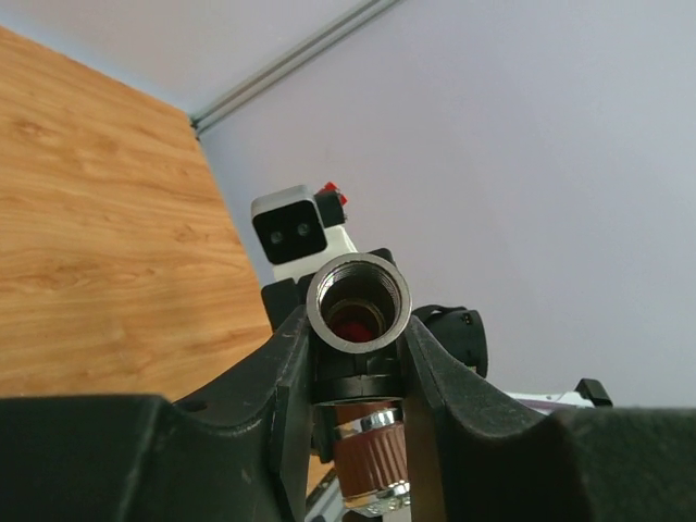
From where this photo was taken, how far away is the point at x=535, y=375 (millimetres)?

786 millimetres

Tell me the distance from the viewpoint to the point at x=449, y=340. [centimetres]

33.9 centimetres

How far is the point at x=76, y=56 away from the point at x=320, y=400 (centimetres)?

75.7 centimetres

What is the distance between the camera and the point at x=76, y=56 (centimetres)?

68.4 centimetres

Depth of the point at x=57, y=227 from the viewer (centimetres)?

51.2 centimetres

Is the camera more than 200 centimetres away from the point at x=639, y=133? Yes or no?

no

